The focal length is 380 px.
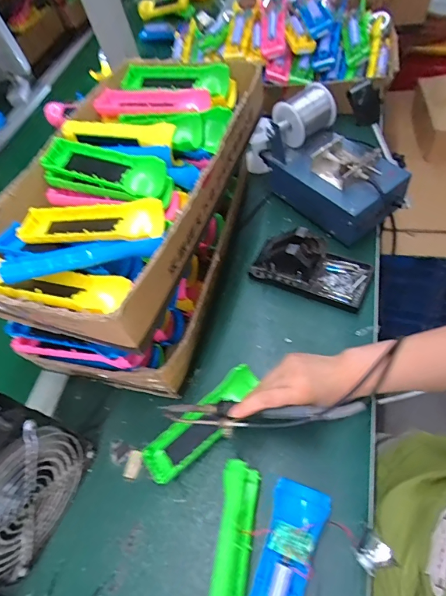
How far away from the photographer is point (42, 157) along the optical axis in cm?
45.3

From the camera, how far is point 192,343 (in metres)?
0.436

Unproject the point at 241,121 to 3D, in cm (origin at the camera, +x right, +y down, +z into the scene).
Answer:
(2.2, -21.2, 45.7)

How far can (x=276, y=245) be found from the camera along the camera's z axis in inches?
20.58

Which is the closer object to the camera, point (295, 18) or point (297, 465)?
point (297, 465)

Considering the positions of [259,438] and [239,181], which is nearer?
[259,438]

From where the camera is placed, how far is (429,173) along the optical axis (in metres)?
0.829

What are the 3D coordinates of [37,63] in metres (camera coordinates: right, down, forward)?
(-0.555, -0.700, 1.136)

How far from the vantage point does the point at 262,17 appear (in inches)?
27.60

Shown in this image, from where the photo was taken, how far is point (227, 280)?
55.6 centimetres

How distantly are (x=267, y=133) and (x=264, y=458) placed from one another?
0.450m

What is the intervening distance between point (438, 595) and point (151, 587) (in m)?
0.266

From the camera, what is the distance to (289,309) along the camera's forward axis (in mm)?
519

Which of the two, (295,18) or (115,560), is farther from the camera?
(295,18)

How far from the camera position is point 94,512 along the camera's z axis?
1.390 ft

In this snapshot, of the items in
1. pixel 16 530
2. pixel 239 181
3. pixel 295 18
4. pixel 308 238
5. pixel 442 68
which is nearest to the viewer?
pixel 16 530

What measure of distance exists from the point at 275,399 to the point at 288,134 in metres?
0.402

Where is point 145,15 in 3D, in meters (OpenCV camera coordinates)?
(-0.232, -0.843, 1.134)

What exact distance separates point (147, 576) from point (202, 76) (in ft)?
1.993

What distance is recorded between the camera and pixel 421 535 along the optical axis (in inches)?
15.54

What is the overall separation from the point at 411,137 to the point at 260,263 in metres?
0.638

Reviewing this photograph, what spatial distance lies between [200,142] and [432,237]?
1.764ft

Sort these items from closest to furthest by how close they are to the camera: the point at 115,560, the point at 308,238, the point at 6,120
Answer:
the point at 115,560 → the point at 308,238 → the point at 6,120
